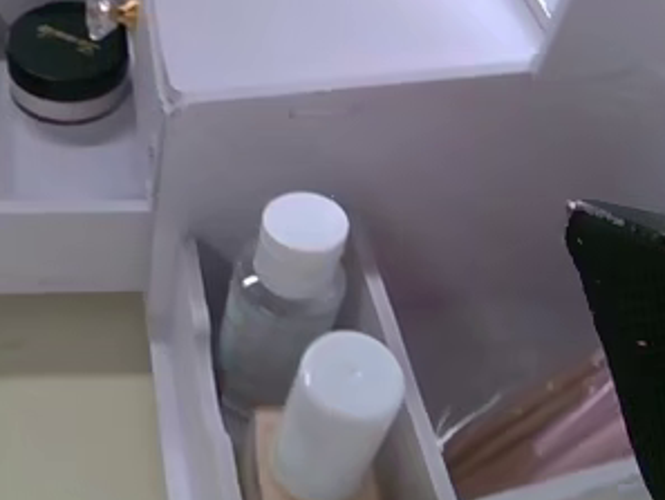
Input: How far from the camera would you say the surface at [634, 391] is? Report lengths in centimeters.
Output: 9.8 centimeters
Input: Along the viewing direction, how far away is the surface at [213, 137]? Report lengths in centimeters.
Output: 27.6 centimeters
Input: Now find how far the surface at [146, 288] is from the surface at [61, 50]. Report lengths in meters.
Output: 0.114 meters
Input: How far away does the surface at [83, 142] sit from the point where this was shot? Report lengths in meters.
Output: 0.386 meters
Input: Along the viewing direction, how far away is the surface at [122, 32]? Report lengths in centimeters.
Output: 38.7 centimeters
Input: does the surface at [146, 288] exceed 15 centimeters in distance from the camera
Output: yes
